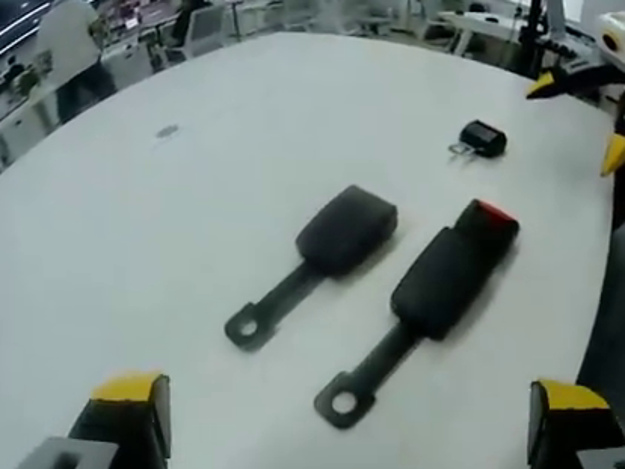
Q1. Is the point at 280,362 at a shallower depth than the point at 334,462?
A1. No.

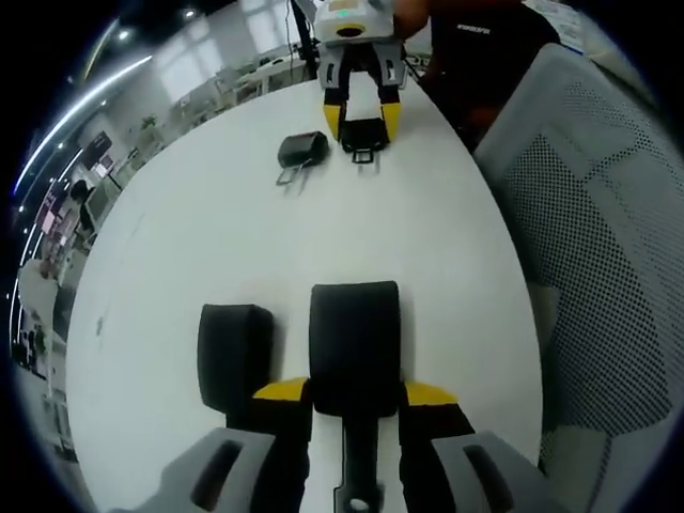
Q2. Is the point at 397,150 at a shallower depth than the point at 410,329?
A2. No.

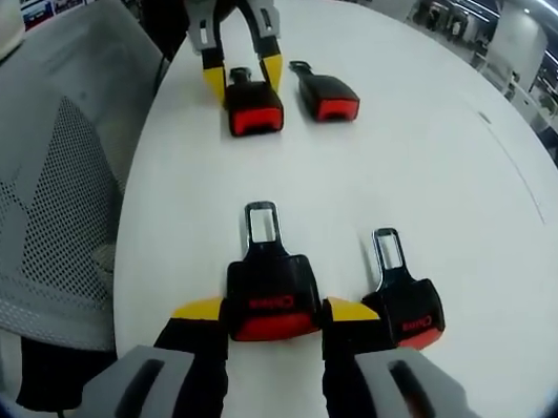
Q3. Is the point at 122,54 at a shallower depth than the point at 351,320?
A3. No.

